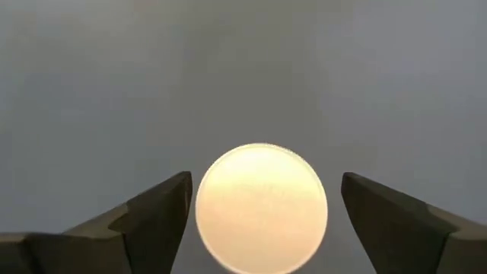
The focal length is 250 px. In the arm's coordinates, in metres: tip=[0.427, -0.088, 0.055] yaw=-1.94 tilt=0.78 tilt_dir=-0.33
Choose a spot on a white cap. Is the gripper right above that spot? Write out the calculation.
White cap: at (261, 207)
Spot straight below the gripper: (268, 182)
Offset right in the picture ≈ -0.004 m
Offset up in the picture ≈ -0.014 m
Picture right, in the arm's axes = (cos(yaw), sin(yaw)) = (cos(-1.94), sin(-1.94)) = (-0.361, -0.933)
Picture up, in the arm's axes = (-sin(yaw), cos(yaw)) = (0.933, -0.361)
Move = offset right · picture right + offset up · picture up = -0.004 · (-0.361, -0.933) + (-0.014) · (0.933, -0.361) = (-0.012, 0.009) m
Goal = tip + move = (0.427, -0.088) + (-0.012, 0.009) = (0.415, -0.079) m
Distance to move = √((-0.012)² + 0.009²) = 0.015 m
Lined up (within 0.02 m)? 0.015 < 0.02, so yes
